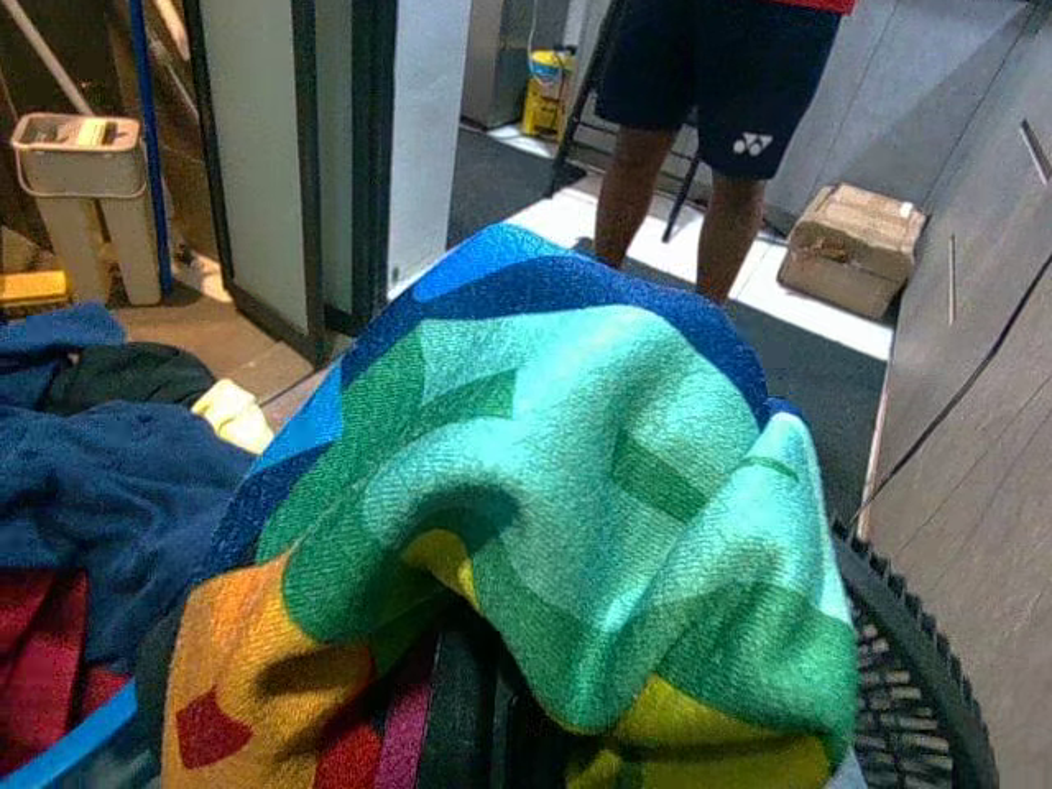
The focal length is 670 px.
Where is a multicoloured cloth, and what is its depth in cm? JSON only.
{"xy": [549, 442], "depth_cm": 6.4}
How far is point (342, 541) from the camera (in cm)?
6.6
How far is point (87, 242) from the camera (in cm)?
119.9
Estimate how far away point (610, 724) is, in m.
0.065
